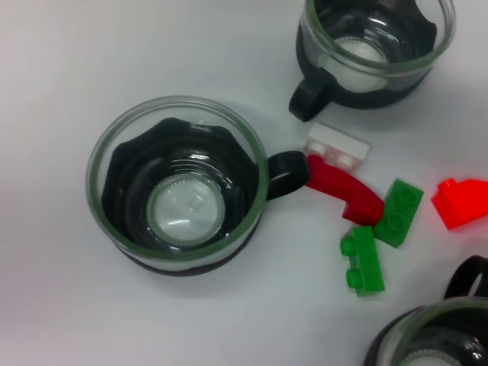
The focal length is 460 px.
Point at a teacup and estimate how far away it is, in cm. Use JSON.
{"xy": [179, 187], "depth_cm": 24.3}
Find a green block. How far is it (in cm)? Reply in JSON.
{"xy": [365, 260], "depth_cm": 22.6}
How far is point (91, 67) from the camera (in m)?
0.271
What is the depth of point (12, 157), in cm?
24.7
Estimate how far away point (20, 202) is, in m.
0.238
